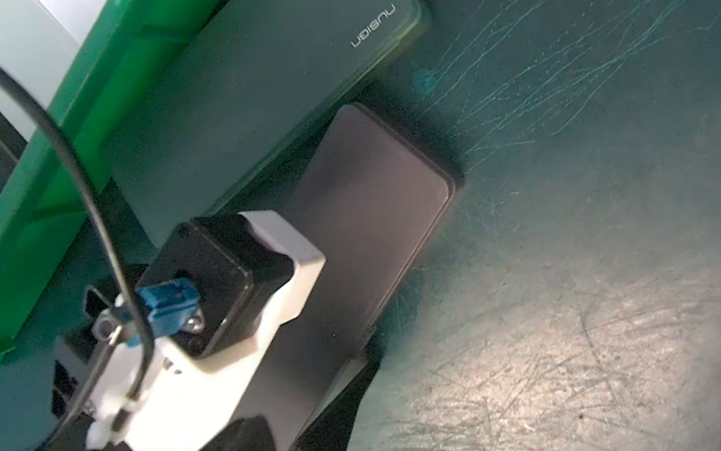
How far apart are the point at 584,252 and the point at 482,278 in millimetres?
55

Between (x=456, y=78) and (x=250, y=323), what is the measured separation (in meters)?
0.14

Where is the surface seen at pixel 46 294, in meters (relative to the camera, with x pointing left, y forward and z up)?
(0.202, 0.399, -0.041)

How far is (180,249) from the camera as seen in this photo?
0.605ft

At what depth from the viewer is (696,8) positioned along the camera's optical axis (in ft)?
0.59

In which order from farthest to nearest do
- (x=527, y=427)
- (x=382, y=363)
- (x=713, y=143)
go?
(x=382, y=363) > (x=527, y=427) > (x=713, y=143)

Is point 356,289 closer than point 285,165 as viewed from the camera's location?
Yes

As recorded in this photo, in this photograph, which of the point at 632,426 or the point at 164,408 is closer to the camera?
the point at 164,408

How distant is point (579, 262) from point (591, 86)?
8.1 cm

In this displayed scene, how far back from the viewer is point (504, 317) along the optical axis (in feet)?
0.82

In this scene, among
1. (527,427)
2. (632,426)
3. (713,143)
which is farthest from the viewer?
(527,427)

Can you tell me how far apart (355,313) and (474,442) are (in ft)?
0.32

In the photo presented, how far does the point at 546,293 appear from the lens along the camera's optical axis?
23.5cm

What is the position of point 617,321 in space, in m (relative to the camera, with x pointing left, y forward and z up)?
(-0.127, 0.221, -0.046)

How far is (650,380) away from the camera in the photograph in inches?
8.59

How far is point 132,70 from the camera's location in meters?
0.28

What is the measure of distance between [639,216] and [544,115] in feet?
0.21

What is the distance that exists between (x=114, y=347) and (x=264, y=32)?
14.5cm

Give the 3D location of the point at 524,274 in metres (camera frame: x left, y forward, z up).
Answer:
(-0.085, 0.239, -0.024)

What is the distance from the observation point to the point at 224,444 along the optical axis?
0.10 m

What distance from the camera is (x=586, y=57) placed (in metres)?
0.21

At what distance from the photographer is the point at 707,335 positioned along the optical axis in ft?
0.66
